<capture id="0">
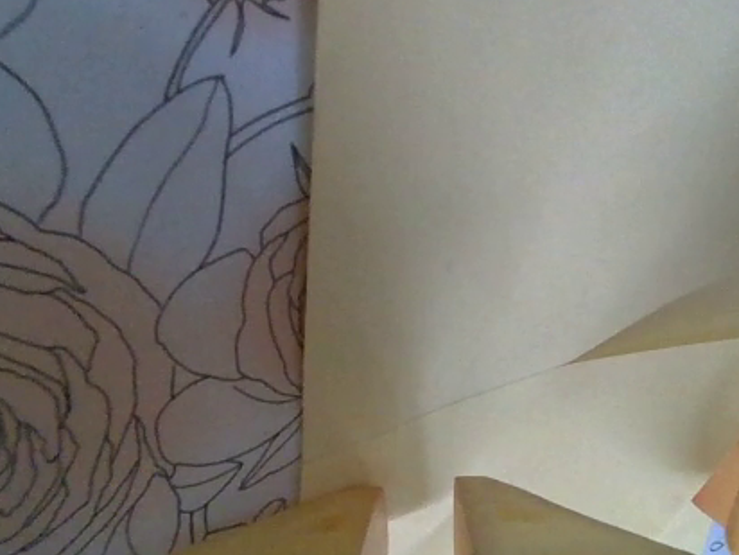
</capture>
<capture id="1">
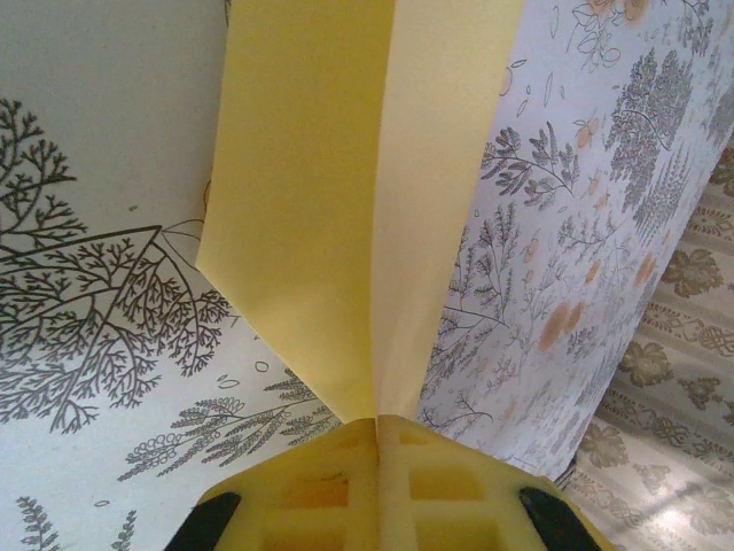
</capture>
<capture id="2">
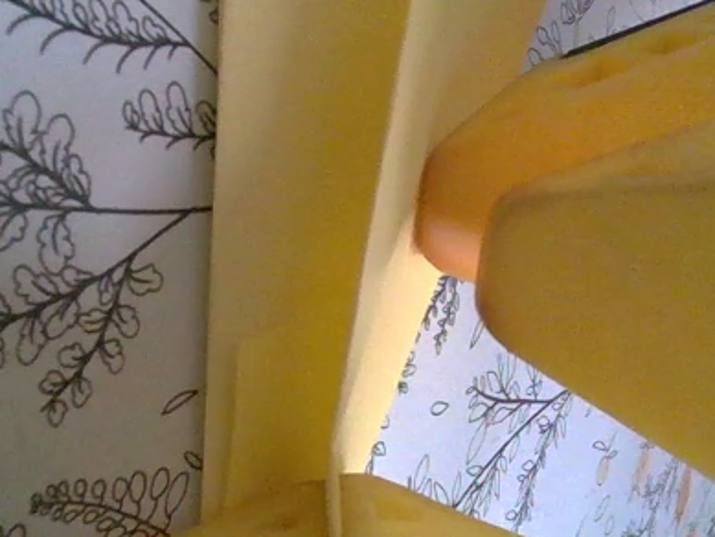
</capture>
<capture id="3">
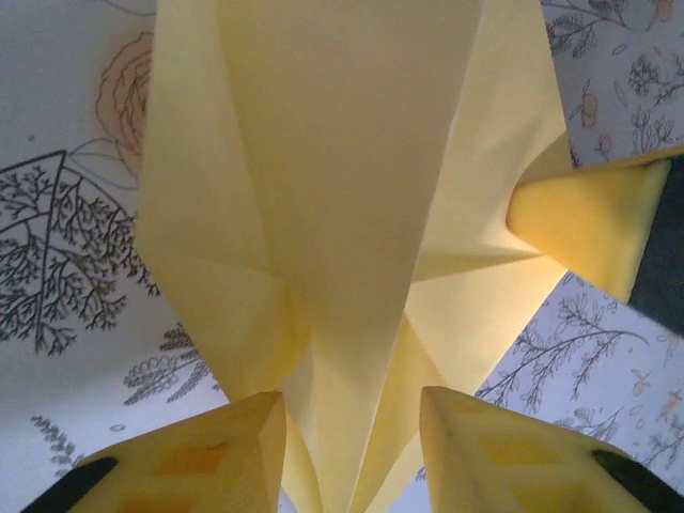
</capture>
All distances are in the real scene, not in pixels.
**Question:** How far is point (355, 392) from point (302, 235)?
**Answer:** 1.5 inches

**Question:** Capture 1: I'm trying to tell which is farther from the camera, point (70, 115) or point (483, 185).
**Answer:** point (483, 185)

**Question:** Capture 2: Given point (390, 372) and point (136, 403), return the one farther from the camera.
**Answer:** point (390, 372)

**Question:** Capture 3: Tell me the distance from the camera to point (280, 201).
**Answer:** 3.7 inches

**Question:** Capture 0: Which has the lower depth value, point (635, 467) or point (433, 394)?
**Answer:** point (433, 394)

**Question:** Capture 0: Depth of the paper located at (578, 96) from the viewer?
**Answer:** 3.5 inches

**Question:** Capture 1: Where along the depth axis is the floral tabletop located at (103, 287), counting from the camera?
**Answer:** 3.5 inches

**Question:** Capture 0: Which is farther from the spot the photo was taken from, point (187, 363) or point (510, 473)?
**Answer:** point (510, 473)

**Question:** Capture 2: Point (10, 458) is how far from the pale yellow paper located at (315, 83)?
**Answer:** 2.1 inches

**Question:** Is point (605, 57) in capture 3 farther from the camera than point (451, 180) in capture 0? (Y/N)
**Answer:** Y

